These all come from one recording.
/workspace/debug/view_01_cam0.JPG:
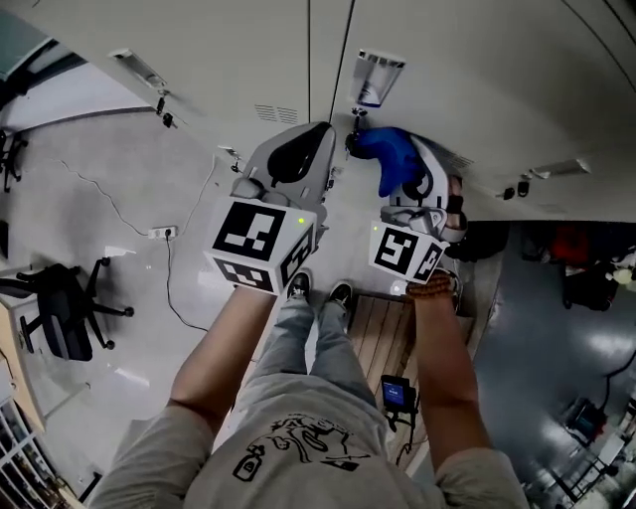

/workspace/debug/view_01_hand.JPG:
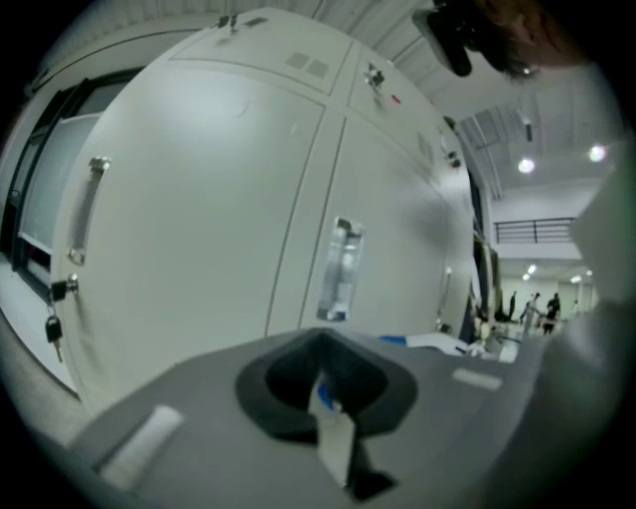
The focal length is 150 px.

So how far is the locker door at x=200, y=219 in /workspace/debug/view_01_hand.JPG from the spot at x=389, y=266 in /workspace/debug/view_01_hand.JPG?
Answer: 8.5 inches
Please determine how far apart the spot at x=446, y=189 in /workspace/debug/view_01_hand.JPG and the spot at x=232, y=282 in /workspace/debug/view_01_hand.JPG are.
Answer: 18.3 inches
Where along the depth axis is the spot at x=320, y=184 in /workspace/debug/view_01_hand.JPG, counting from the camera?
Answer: 5.8 inches
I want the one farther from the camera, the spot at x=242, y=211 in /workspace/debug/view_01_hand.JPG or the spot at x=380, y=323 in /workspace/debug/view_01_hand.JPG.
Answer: the spot at x=380, y=323 in /workspace/debug/view_01_hand.JPG
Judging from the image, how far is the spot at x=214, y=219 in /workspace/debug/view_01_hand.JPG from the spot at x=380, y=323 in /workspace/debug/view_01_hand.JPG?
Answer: 8.8 inches
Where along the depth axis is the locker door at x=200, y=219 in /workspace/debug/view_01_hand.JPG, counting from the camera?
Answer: 4.1 inches
